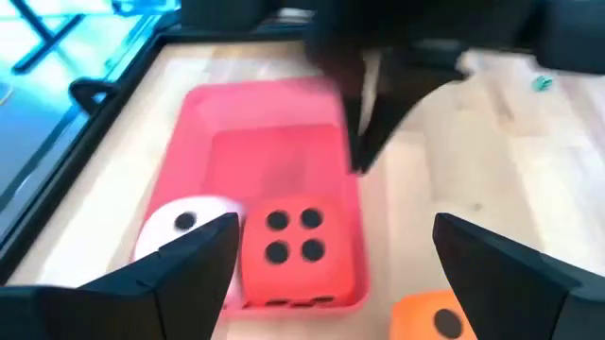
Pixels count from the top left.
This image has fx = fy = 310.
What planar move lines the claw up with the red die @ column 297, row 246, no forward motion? 1.6 cm left / 6.8 cm down
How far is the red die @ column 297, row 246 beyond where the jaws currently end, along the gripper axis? about 8.9 cm
